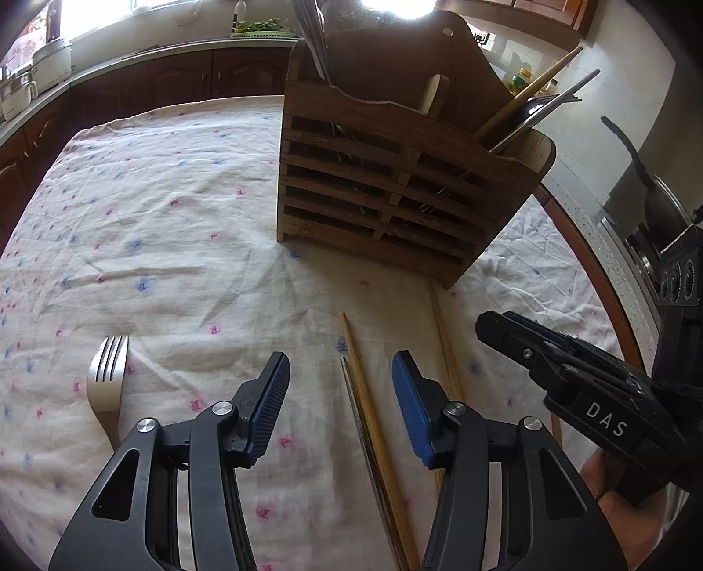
[request] Range to the slatted brown wooden utensil holder located at (396, 176)? Measure in centimetres.
[reply] 13.6 centimetres
[request] depth of point (453, 204)
Measure in centimetres.
[reply] 14.3 centimetres
[request] What's the distance to the flower-dotted white tablecloth located at (154, 229) from the camera position? Measure in centimetres.
[reply] 17.2 centimetres
[request] does the camera sit more than 20 centimetres from point (364, 319)
True or false?
[reply] False
[request] i need the depth for point (282, 169)
Measure in centimetres.
[reply] 14.4 centimetres
[request] Is point (379, 165) less than 10 centimetres from the camera? True or false?
[reply] False
[request] Using depth, how far is the flower-dotted white tablecloth located at (154, 229) from the slatted brown wooden utensil holder located at (396, 176)? Measure in centimetres.
[reply] 17.8 centimetres
